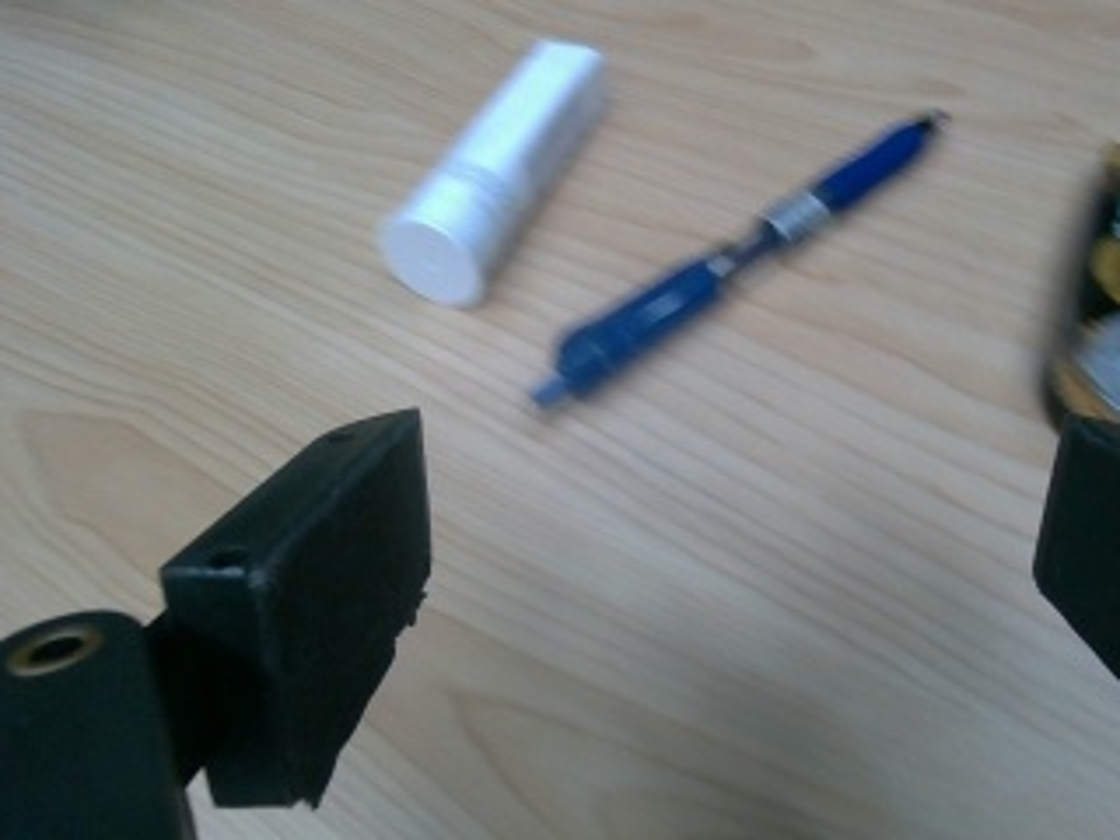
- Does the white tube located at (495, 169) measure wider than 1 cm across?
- yes
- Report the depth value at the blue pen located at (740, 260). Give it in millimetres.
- Somewhere near 186 mm.
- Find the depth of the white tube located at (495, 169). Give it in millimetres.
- The white tube located at (495, 169) sits about 187 mm away.
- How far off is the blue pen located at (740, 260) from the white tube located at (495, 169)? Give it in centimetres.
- Approximately 6.4 cm.
